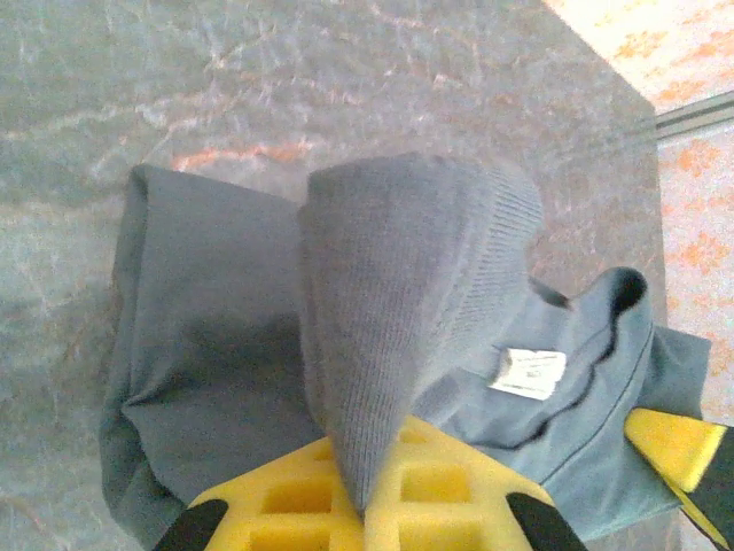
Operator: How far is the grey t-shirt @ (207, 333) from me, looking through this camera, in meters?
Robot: 0.190 meters
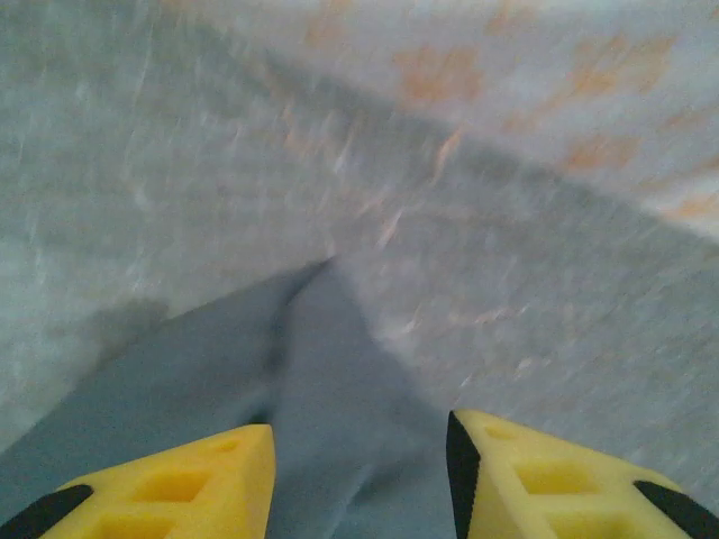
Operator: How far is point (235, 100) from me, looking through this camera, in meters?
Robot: 0.236 meters
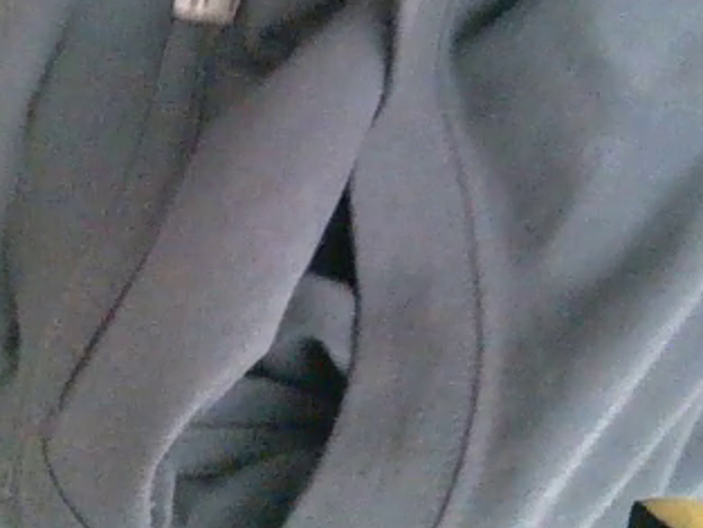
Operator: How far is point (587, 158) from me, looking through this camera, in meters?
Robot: 0.174 meters
